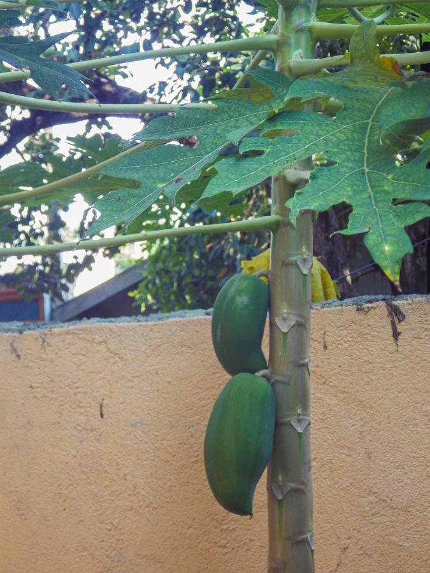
Not the length, the width: how wide is the large green papaya at column 239, row 440 (feet)?
=> about 0.3 feet
please estimate depth for the large green papaya at column 239, row 440
I need it in feet.
=> about 5.0 feet
What would the large green papaya at column 239, row 440 measure tip to tip (feet)?
=> about 0.6 feet
